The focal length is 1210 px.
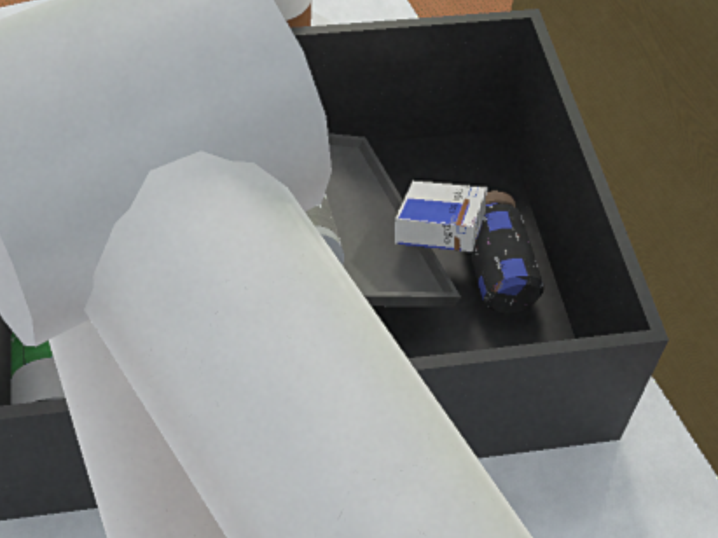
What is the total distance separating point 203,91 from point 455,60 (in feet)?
2.87

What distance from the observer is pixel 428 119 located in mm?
1307

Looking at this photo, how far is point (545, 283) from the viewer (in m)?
1.22

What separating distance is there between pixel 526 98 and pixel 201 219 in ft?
2.99

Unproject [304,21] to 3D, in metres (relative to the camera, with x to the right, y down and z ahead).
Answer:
(-0.055, -0.253, 1.230)

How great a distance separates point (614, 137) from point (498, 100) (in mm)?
386

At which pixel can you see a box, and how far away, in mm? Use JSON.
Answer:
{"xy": [441, 215], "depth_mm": 1133}

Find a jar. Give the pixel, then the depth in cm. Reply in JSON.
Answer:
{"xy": [505, 257], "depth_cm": 116.4}

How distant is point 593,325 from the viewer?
1.13m

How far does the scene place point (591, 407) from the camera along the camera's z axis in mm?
1063

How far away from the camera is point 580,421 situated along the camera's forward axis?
1081mm

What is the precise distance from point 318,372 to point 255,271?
0.125 ft

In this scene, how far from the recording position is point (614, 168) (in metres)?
1.66

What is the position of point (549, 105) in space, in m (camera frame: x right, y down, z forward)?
(0.187, -0.160, 1.183)

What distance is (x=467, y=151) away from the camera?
1.32 metres

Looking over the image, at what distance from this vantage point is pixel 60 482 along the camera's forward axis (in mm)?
1005
